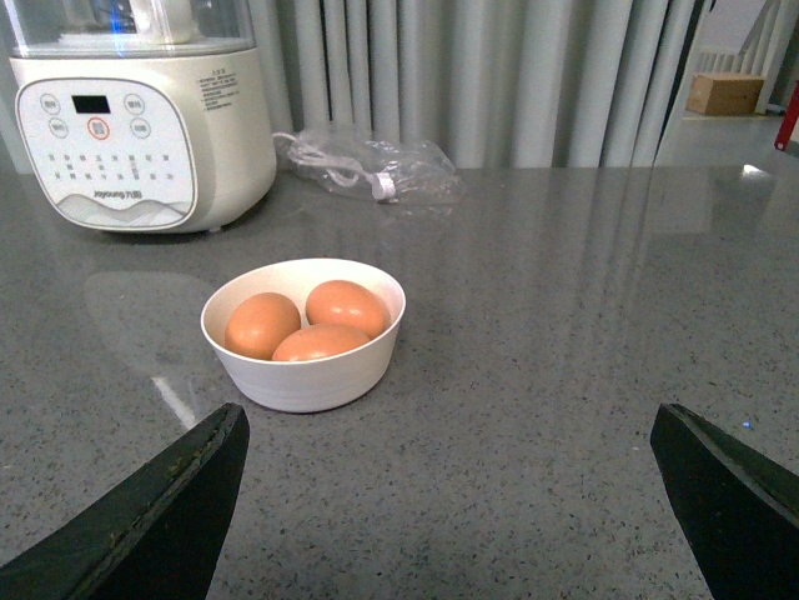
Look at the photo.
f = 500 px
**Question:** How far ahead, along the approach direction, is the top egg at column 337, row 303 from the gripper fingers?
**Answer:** 18.6 centimeters.

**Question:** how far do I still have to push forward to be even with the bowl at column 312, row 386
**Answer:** 12.3 centimeters.

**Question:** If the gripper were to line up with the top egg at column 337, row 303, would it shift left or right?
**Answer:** Left.

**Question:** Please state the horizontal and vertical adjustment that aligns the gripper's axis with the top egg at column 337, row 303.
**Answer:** Left: 4.7 centimeters, then down: 7.9 centimeters.

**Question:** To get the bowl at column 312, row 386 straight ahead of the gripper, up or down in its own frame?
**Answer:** Down.

